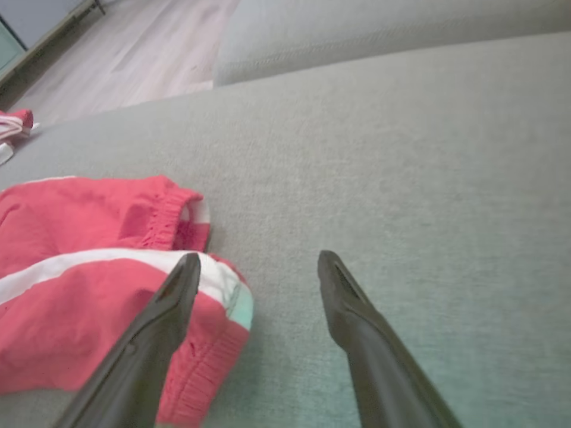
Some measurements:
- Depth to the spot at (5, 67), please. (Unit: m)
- 1.656 m.
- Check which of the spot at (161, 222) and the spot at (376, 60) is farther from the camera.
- The spot at (376, 60).
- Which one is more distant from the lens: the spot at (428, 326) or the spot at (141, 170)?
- The spot at (141, 170).
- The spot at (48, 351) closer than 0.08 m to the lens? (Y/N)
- N.
